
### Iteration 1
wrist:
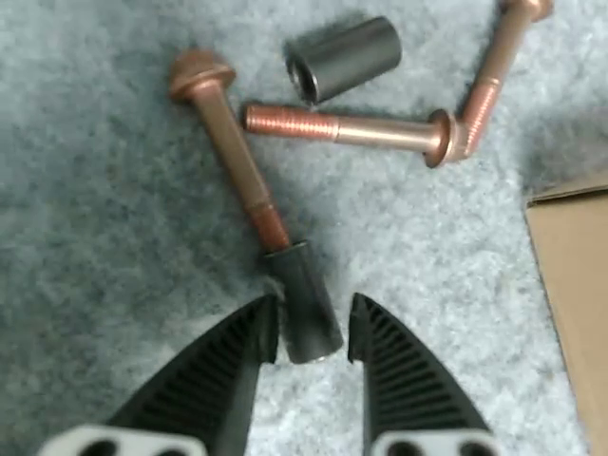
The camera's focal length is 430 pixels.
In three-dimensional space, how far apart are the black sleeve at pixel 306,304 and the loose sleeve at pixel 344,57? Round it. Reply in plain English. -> About 7cm.
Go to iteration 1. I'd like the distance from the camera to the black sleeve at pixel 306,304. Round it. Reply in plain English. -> Its depth is about 11cm.

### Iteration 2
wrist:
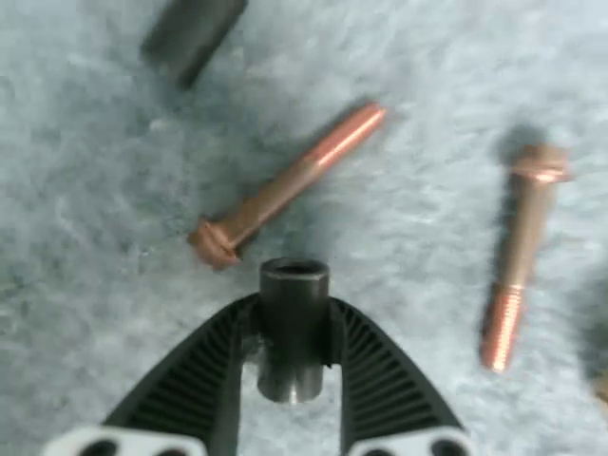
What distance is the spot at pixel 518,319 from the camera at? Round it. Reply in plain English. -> Approximately 14cm.
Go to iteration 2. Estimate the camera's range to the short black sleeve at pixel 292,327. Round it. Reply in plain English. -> I'd estimate 11cm.
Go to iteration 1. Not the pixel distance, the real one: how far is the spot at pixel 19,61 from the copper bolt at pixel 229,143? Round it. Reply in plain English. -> Roughly 6cm in a straight line.
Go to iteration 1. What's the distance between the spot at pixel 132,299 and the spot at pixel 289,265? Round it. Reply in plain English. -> They're about 5cm apart.
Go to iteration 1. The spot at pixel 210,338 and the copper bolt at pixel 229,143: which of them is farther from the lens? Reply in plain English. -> The copper bolt at pixel 229,143.
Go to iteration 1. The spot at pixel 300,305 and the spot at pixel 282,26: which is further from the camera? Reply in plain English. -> The spot at pixel 282,26 is more distant.
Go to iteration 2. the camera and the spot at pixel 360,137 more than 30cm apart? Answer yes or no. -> No.
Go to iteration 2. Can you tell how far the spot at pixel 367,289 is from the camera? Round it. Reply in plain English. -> Roughly 14cm.
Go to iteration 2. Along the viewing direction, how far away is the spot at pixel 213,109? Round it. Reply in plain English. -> The spot at pixel 213,109 sits about 14cm away.
